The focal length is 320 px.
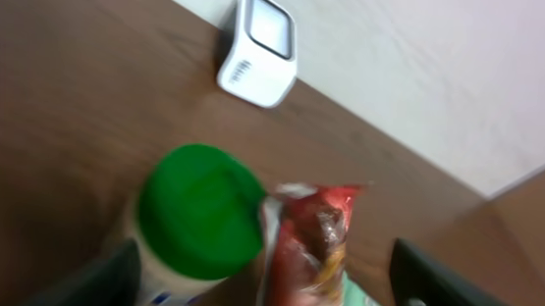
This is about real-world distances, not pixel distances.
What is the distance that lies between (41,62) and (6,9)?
0.066m

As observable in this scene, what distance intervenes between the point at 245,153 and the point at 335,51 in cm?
27.6

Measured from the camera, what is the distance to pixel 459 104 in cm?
61.6

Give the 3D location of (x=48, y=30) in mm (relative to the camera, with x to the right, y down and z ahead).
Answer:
(-202, -110, 277)

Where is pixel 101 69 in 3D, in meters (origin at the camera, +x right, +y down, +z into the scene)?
(-0.158, -0.077, 0.287)

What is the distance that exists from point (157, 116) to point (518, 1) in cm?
55.6

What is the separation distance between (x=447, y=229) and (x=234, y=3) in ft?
1.604

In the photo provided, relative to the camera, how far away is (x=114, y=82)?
285mm

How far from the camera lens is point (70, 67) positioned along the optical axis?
265 millimetres

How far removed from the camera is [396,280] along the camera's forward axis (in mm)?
91

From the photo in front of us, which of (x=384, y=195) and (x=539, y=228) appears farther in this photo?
(x=539, y=228)

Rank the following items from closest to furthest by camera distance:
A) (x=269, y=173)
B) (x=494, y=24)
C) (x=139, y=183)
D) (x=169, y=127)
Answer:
(x=139, y=183)
(x=169, y=127)
(x=269, y=173)
(x=494, y=24)

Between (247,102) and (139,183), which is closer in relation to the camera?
(139,183)

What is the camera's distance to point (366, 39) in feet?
1.667

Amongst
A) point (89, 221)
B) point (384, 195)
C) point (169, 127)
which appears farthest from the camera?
point (384, 195)

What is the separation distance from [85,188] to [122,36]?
8.00 inches

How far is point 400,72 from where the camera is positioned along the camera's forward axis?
55.4 centimetres

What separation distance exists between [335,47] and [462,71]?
0.239m

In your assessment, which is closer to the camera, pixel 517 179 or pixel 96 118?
pixel 96 118

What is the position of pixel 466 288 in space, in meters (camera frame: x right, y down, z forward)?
(0.040, 0.028, 0.067)

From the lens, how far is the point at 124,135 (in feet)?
0.831

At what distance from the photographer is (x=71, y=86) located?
253 mm

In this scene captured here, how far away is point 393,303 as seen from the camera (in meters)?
0.322
